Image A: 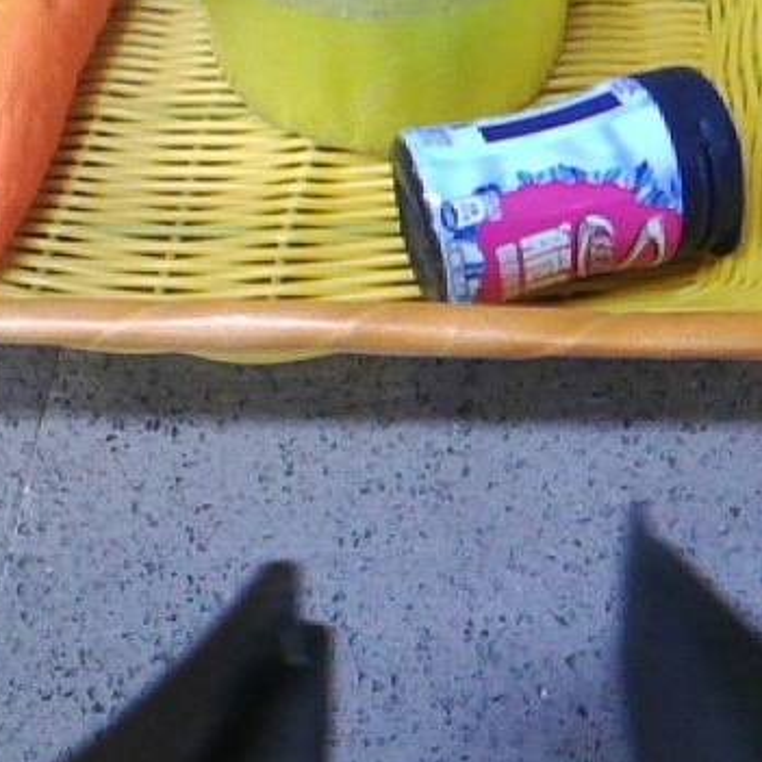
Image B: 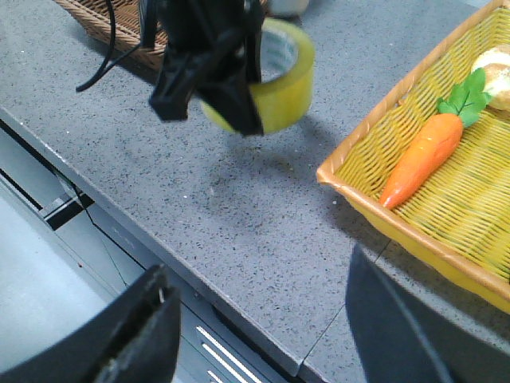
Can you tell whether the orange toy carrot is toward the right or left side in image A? left
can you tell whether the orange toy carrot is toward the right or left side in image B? right
